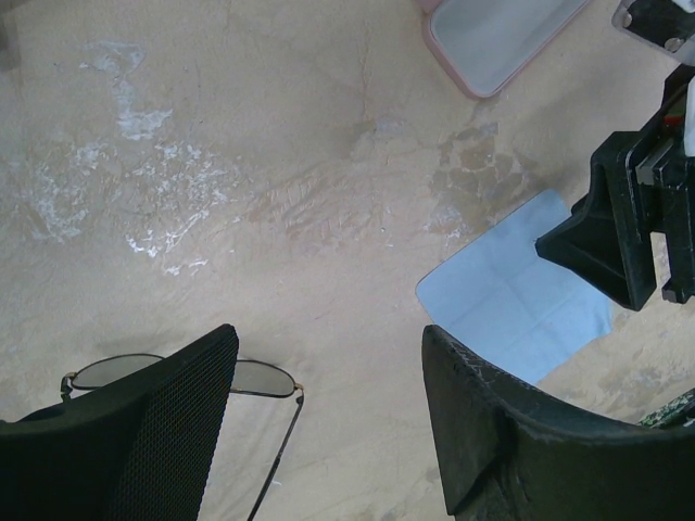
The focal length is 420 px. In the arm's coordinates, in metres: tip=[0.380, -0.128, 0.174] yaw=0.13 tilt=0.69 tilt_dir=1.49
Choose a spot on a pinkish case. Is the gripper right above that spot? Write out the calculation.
Pinkish case: at (483, 40)
Spot straight below the gripper: (300, 264)
Gap right in the picture ≈ 0.126 m
Gap up in the picture ≈ 0.155 m
Picture right, in the arm's axes = (cos(yaw), sin(yaw)) = (cos(0.13), sin(0.13)) = (0.992, 0.130)
Picture up, in the arm's axes = (-sin(yaw), cos(yaw)) = (-0.130, 0.992)
Move = gap right × picture right + gap up × picture up = 0.126 × (0.992, 0.130) + 0.155 × (-0.130, 0.992) = (0.105, 0.170) m
Goal = tip + move = (0.380, -0.128) + (0.105, 0.170) = (0.485, 0.042) m
Distance to move = √(0.105² + 0.170²) = 0.200 m
Lined up (within 0.02 m)? 0.200 ≥ 0.02, so no
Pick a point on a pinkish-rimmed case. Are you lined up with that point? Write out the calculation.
Pinkish-rimmed case: at (462, 78)
Spot straight below the gripper: (300, 264)
Gap right in the picture ≈ 0.108 m
Gap up in the picture ≈ 0.127 m
Picture right, in the arm's axes = (cos(yaw), sin(yaw)) = (cos(0.13), sin(0.13)) = (0.992, 0.130)
Picture up, in the arm's axes = (-sin(yaw), cos(yaw)) = (-0.130, 0.992)
Move = gap right × picture right + gap up × picture up = 0.108 × (0.992, 0.130) + 0.127 × (-0.130, 0.992) = (0.091, 0.140) m
Goal = tip + move = (0.380, -0.128) + (0.091, 0.140) = (0.471, 0.012) m
Distance to move = √(0.091² + 0.140²) = 0.167 m
Lined up (within 0.02 m)? 0.167 ≥ 0.02, so no
